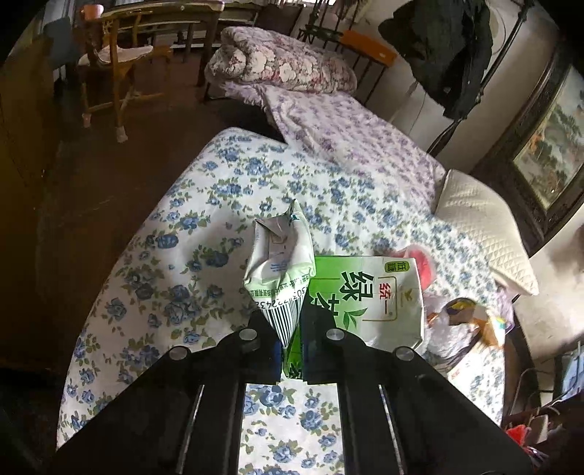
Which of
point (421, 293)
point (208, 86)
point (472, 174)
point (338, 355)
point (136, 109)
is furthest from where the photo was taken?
point (208, 86)

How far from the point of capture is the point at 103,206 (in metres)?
0.643

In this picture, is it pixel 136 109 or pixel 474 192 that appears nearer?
pixel 474 192

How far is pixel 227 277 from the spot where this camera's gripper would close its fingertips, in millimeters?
52

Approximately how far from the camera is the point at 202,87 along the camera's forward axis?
4.521 feet

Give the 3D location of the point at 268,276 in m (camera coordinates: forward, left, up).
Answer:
(0.089, 0.010, -0.017)

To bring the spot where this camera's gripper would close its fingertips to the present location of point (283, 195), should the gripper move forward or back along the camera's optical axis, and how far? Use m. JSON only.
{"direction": "forward", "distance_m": 0.088}

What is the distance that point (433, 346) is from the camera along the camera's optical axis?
15.1 centimetres

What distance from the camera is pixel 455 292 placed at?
0.741 ft

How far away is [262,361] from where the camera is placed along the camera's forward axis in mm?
72

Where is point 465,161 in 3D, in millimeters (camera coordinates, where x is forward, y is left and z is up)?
(977, -1008, 425)

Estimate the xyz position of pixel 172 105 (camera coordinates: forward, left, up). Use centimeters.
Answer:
(112.9, 77.9, 82.9)

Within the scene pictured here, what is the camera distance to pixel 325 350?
0.252ft

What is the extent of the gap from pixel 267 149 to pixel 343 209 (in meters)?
0.110

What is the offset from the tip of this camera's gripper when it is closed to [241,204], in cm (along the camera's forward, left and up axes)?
(6.4, 4.5, 6.1)

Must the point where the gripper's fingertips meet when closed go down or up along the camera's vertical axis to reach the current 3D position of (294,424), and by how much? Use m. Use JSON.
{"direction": "down", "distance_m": 0.088}

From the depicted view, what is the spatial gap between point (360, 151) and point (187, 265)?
25.67 inches

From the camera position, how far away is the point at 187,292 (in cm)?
13.8

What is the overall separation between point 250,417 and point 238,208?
16.3 cm

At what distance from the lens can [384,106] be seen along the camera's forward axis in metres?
1.309

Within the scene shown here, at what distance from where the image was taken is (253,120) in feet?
4.177

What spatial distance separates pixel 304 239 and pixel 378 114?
1.666m

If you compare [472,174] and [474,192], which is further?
[472,174]

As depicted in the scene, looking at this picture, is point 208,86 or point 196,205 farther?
point 208,86

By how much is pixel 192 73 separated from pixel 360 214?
2.145 metres

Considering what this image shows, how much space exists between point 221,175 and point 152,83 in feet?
6.070

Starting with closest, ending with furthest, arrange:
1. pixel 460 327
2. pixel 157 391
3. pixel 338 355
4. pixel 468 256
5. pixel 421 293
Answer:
pixel 157 391 → pixel 338 355 → pixel 421 293 → pixel 460 327 → pixel 468 256
